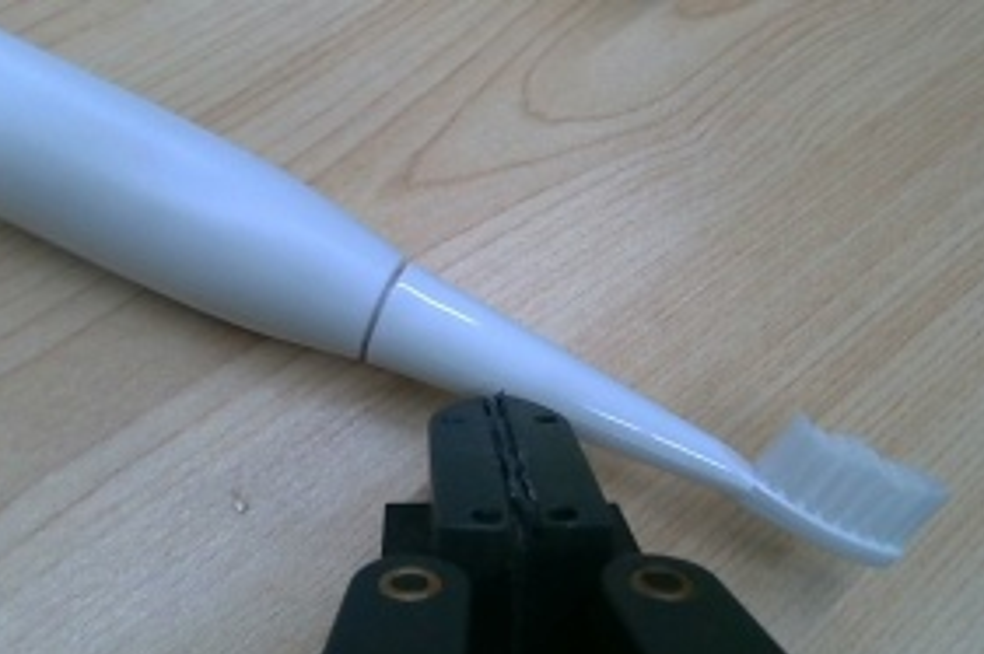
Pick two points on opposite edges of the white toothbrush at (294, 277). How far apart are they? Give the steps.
True size ≈ 2.1 cm
Endpoints: (268, 333), (330, 204)
Apparent size = √((330 - 268)² + (333 - 204)²) = 143 px
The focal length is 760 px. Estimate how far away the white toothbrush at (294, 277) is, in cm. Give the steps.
Depth = focal length × true size / apparent size = 760 × 2.1 / 143 = 11.2 cm
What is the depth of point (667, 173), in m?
0.139
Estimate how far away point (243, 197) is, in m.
0.108
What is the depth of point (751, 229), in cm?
13.7
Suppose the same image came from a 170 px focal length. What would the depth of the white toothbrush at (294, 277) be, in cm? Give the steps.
Depth = focal length × true size / apparent size = 170 × 2.1 / 143 = 2.5 cm
